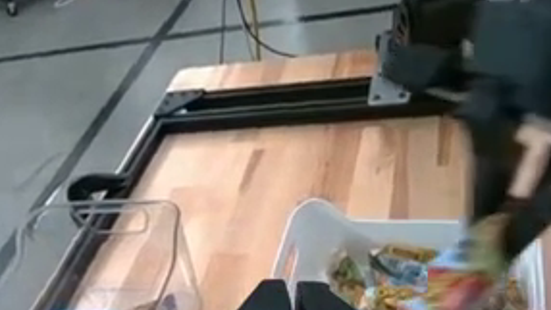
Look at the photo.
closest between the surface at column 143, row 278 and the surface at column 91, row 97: the surface at column 143, row 278
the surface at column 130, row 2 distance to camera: 387.1cm
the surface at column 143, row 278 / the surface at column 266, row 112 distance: 28.7cm
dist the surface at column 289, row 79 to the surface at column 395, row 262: 41.3cm
